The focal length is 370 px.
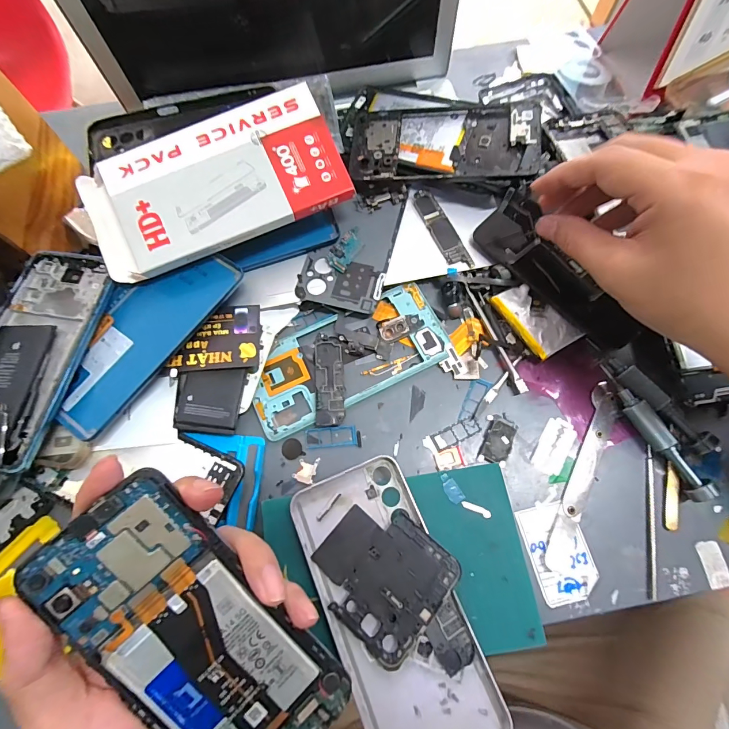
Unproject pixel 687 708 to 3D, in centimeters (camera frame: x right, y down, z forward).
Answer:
(34.4, 36.6, 39.1)

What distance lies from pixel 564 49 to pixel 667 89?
110 millimetres

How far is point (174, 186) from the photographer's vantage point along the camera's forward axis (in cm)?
28.0

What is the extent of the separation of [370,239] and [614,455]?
25.5cm

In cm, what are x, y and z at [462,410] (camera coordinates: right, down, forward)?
(7.5, 3.6, 28.3)

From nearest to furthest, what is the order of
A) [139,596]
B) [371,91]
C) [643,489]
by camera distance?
[139,596] < [643,489] < [371,91]

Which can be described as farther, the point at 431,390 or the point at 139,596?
the point at 431,390

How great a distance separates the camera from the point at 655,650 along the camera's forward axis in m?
0.41

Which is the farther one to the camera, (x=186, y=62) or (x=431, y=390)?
(x=186, y=62)

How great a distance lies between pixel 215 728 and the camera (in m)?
0.17

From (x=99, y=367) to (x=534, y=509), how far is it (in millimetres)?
331

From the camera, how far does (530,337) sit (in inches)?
11.32

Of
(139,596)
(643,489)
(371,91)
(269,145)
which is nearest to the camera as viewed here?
(139,596)

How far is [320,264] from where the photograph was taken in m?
0.32

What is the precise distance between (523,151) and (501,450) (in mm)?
244

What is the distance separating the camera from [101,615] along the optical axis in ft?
0.55

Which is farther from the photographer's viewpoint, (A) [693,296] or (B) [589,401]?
(B) [589,401]

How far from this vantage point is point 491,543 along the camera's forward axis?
0.24 meters

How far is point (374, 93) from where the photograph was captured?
0.35 m

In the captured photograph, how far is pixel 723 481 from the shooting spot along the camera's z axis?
0.842ft

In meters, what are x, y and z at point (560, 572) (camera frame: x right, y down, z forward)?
(0.131, 0.139, 0.245)

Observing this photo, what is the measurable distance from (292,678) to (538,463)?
203 millimetres

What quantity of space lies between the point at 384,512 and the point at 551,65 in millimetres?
454
